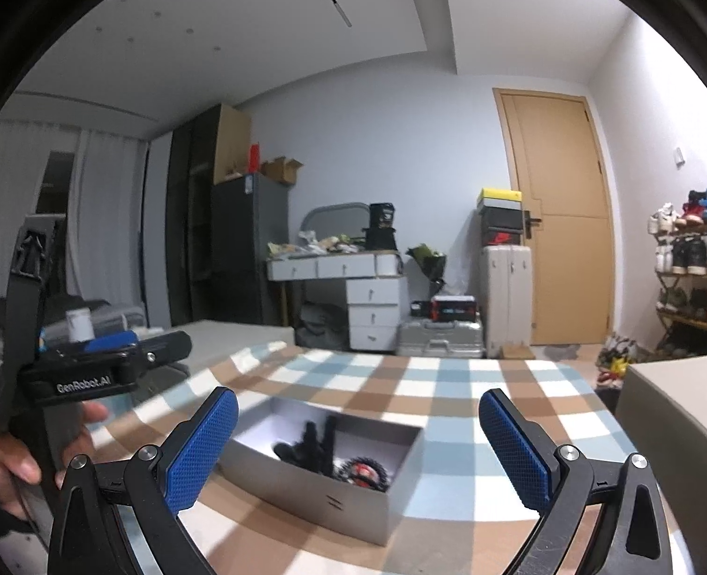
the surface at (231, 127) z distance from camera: 7.6 ft.
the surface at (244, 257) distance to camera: 6.9 ft.
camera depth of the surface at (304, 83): 7.7 ft.
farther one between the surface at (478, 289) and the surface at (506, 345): The surface at (478, 289).
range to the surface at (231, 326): 2.8 ft.
